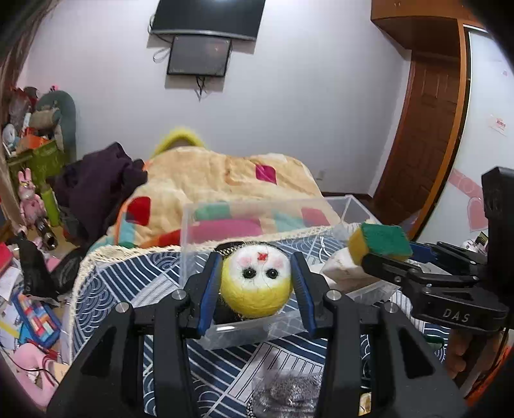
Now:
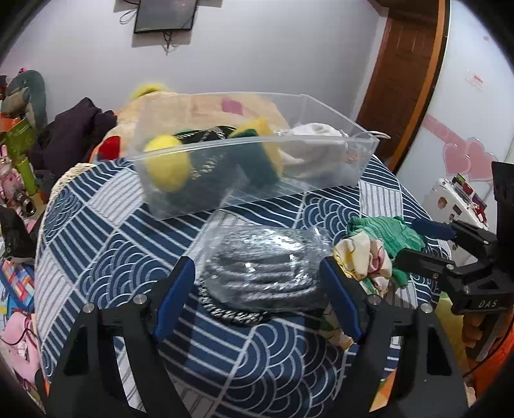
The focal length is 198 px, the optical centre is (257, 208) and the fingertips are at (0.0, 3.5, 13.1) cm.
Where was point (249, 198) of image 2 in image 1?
[292, 330]
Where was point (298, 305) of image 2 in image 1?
out of view
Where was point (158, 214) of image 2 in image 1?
[207, 344]
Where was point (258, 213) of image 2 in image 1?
[299, 345]
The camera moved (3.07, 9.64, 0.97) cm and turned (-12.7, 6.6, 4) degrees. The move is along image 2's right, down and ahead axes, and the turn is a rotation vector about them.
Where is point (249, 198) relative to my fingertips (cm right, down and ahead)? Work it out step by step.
Match in image 1: (292, 330)
Lens distortion: too large to triangulate
Depth by eye ≈ 19.3 cm
Right of the camera = (x - centre x) × depth / focal length = (249 - 257) × 19.3 / 198 = -0.8 cm
Down from the camera = (y - centre y) × depth / focal length = (198 - 208) × 19.3 / 198 = -1.0 cm
From the fingertips = (right, down, depth) - fingertips = (-0.8, -1.0, 19.3) - (0.0, 3.5, 13.1) = (-0.8, -4.5, 6.2) cm
Would the fingertips close on that exact spot? no
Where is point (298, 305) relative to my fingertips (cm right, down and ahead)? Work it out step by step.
Match in image 1: out of view, so can't triangulate
Depth by eye ≈ 11.3 cm
Right of the camera ≈ 2.6 cm
Down from the camera ≈ 6.2 cm
From the fingertips = (right, down, depth) - fingertips = (2.6, 6.2, 11.3) - (0.0, 3.5, 13.1) = (2.6, 2.7, -1.8) cm
Would the fingertips close on that exact spot? no
